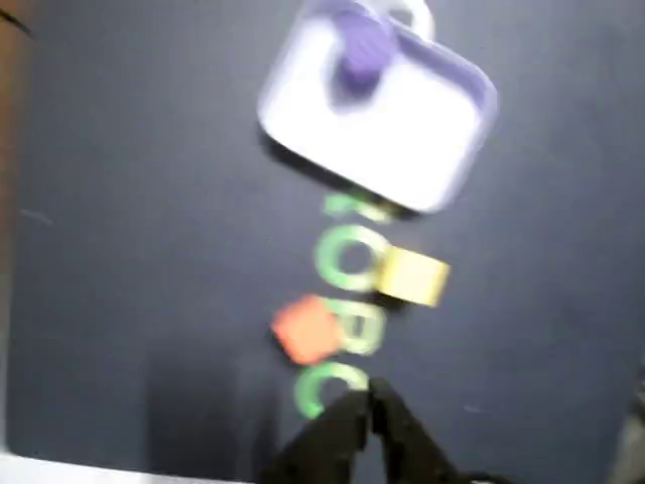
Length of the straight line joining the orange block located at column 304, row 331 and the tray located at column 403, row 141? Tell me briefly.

They're about 12.2 cm apart.

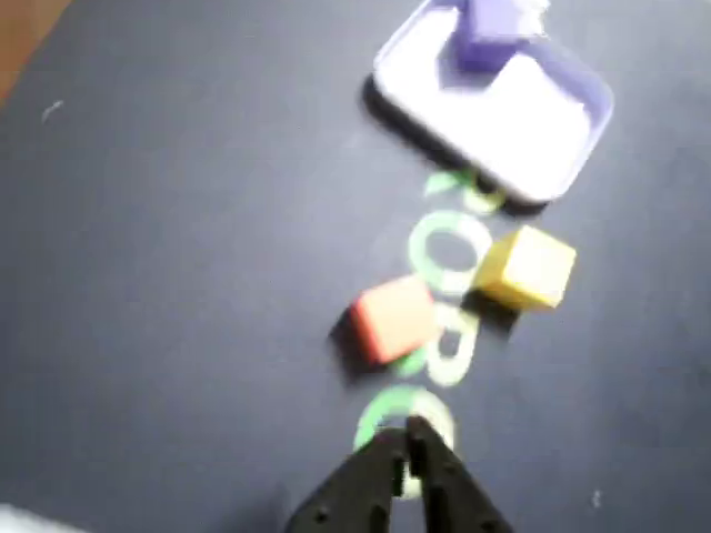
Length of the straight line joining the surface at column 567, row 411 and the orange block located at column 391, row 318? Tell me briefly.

They're about 10.7 cm apart.

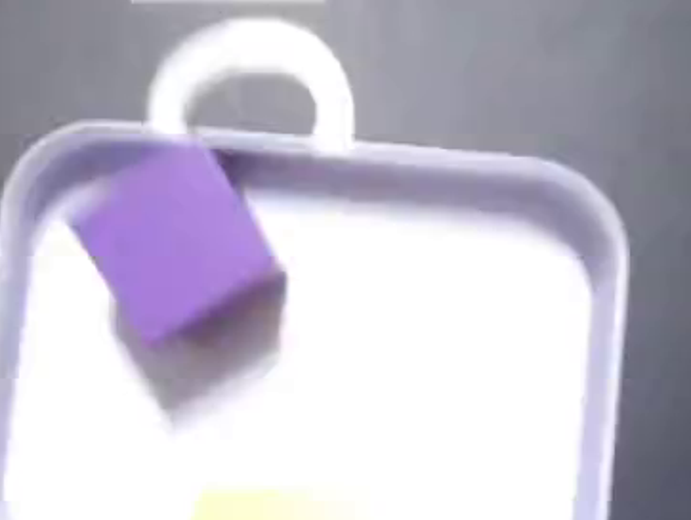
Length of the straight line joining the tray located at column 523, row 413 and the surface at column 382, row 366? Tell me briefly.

They're about 3.3 cm apart.

